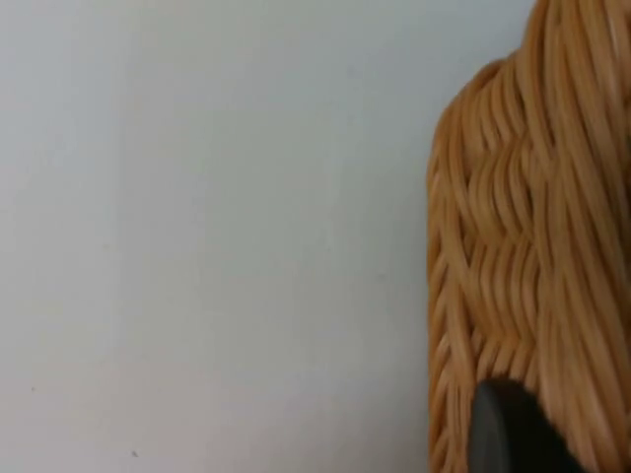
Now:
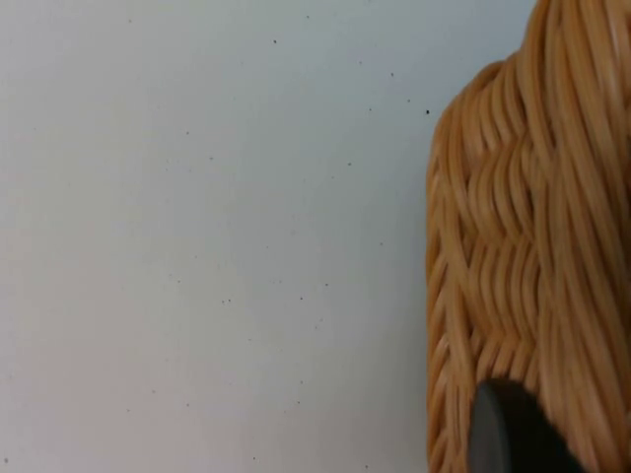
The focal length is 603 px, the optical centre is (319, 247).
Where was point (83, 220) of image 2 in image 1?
[229, 169]
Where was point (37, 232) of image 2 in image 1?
[179, 181]
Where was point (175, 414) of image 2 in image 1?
[325, 407]
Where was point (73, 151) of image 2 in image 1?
[219, 85]
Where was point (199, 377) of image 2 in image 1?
[351, 365]
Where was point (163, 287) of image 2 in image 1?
[314, 254]
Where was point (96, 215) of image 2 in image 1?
[243, 164]
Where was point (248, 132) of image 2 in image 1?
[411, 72]
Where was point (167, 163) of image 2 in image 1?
[321, 105]
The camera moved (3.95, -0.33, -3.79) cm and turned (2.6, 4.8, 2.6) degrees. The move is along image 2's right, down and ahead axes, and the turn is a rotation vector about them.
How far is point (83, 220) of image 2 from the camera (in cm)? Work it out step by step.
In image 1: (229, 169)
Lens distortion: small
With the camera's turn undone = (229, 169) rotated by (-2.6, -4.8, -2.6) degrees = (174, 201)
Shift in x = 174 − 83 = 91 px
Pixels from centre = 174 − 319 = -145 px
Depth = (focal length × move right − pixels from centre × move ahead) / shift = (603 × 3.95 − (-145) × (-3.79)) / 91 = (2381.85 − 549.55) / 91 = 1832.3 / 91 = 20.1 cm
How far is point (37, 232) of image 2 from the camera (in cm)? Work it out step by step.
In image 1: (179, 181)
Lens distortion: small
With the camera's turn undone = (179, 181) rotated by (-2.6, -4.8, -2.6) degrees = (123, 215)
Shift in x = 123 − 37 = 86 px
Pixels from centre = 123 − 319 = -196 px
Depth = (focal length × move right − pixels from centre × move ahead) / shift = (603 × 3.95 − (-196) × (-3.79)) / 86 = (2381.85 − 742.84) / 86 = 1639.01 / 86 = 19.1 cm
